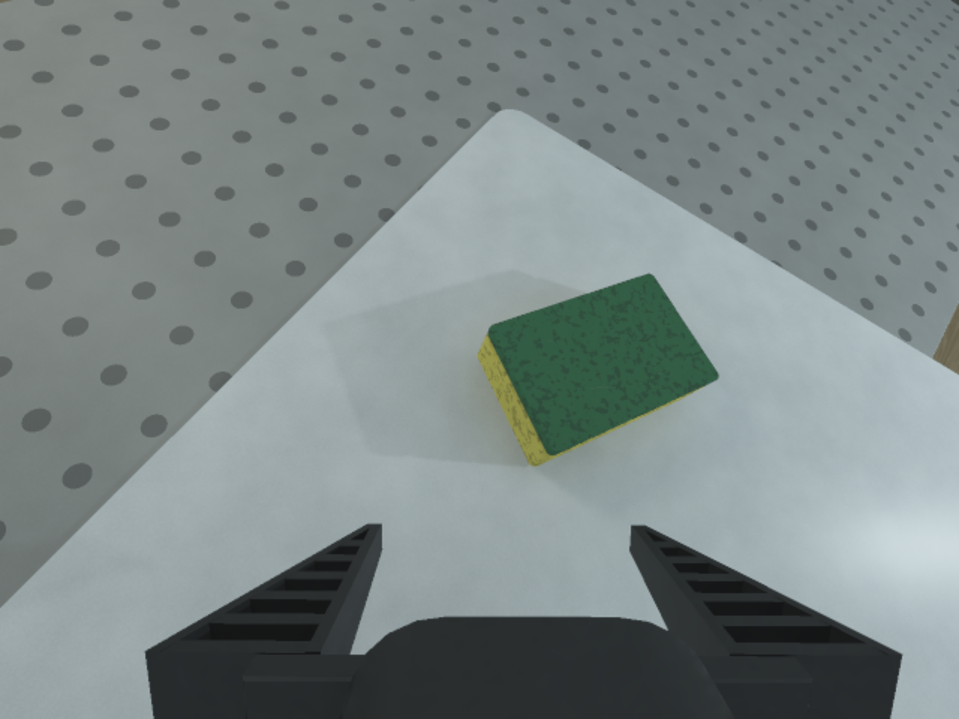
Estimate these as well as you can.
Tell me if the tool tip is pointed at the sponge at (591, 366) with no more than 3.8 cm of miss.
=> no
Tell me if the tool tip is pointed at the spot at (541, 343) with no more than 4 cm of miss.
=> no
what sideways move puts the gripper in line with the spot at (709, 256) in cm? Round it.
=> right by 15 cm
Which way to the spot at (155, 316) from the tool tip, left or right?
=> left
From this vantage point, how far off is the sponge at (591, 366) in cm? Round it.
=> approx. 21 cm
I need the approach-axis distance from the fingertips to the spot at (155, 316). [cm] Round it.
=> approx. 8 cm
